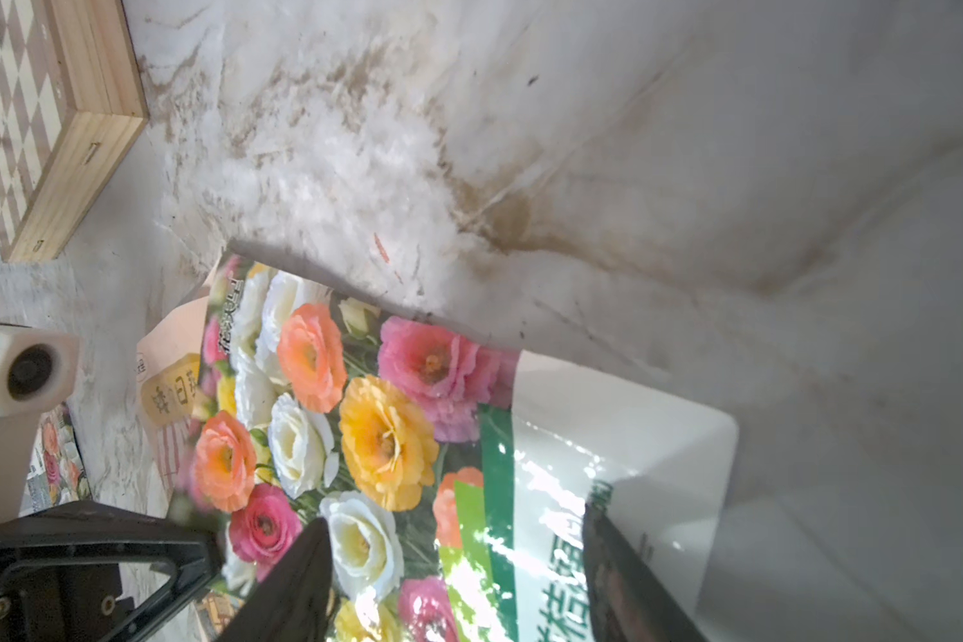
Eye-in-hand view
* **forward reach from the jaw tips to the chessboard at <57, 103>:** 5.7 inches
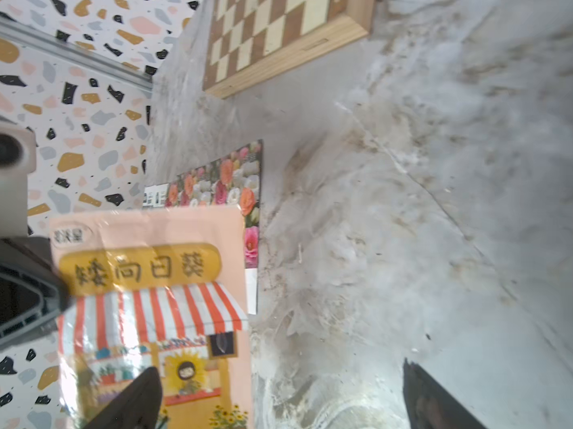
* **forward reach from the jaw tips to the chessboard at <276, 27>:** 8.6 inches
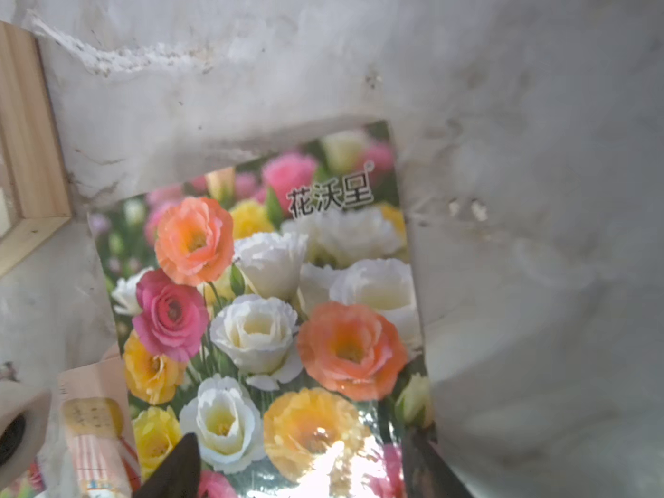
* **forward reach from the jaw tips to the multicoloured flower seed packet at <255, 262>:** 1.3 inches
